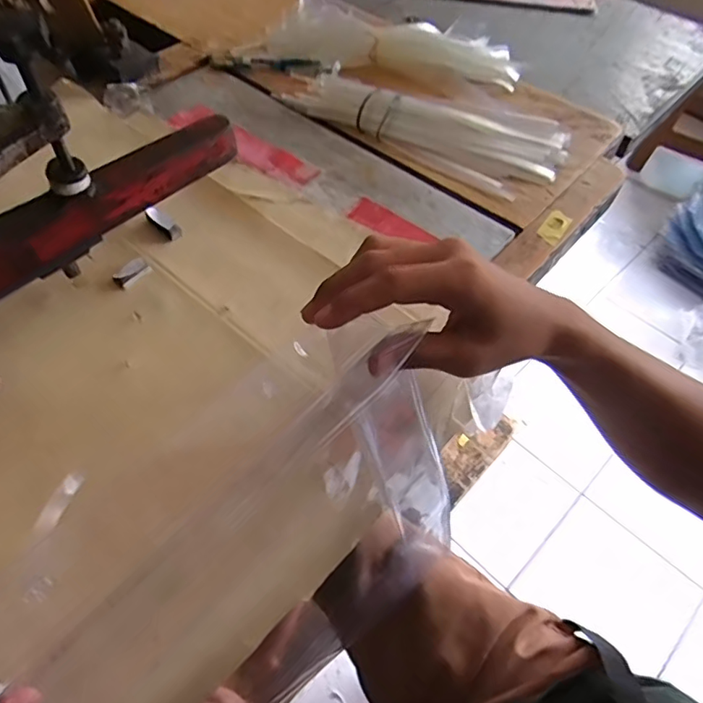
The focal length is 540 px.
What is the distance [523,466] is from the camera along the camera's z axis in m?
1.410

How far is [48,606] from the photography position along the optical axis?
26.7cm

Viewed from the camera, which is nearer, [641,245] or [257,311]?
[257,311]

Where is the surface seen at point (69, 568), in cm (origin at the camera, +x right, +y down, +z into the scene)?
(-14.5, 11.1, 28.0)

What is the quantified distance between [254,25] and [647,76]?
506 mm

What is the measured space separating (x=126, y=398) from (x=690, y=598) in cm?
142.7

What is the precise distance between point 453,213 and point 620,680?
1.291 feet

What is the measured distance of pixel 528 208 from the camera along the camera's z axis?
0.499 metres

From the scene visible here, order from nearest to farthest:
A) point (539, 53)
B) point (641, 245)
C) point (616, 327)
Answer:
point (539, 53)
point (616, 327)
point (641, 245)

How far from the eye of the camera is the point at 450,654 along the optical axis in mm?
451

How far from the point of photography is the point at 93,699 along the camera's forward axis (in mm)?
255

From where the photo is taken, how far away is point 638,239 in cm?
200.7

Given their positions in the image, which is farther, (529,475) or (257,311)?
(529,475)

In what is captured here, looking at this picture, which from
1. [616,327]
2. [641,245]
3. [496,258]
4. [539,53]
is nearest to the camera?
[496,258]

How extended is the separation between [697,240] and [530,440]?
3.555 feet

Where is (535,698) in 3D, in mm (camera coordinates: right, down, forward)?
(140, 264, 415)

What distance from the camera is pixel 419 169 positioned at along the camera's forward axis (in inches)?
20.63

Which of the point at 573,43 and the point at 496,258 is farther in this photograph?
the point at 573,43

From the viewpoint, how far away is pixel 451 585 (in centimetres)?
47.4

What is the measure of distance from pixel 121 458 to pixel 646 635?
1.451m

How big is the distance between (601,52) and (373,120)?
0.395 m

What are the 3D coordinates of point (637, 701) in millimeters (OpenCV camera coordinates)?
(208, 254, 395)

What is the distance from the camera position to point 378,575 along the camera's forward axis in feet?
1.590
